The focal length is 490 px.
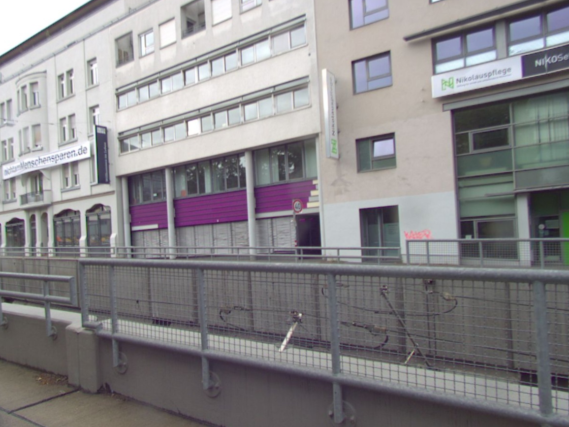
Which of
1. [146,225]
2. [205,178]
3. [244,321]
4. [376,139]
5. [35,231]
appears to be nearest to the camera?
[244,321]

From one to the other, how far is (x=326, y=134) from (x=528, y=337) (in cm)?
1523

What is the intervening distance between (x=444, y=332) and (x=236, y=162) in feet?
74.4

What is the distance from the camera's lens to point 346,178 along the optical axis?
2437cm

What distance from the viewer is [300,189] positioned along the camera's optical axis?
86.9 ft

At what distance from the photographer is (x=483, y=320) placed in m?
10.1

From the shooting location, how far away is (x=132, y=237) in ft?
111

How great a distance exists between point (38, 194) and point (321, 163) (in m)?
26.5

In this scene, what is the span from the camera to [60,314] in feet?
58.5

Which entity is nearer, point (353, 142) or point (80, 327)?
point (80, 327)

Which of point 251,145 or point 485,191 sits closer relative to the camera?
point 485,191

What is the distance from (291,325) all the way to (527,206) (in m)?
13.1

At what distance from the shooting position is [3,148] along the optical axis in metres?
42.2

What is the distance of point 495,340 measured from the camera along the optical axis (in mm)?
9963

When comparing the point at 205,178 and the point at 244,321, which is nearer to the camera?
the point at 244,321

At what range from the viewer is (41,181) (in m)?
38.7

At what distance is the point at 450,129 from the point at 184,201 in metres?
16.0

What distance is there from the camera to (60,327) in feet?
58.2

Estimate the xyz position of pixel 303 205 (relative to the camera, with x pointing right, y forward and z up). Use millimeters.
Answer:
(772, 21802, 320)

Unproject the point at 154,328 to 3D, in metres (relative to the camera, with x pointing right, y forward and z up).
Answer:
(-4.12, 15.05, -3.55)

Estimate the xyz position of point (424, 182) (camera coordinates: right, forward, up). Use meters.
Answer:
(5.94, 22.66, 1.26)

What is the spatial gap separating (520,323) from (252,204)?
19.0 meters

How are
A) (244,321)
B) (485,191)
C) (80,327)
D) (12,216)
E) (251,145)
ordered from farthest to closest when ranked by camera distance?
(12,216) > (251,145) > (485,191) > (80,327) > (244,321)
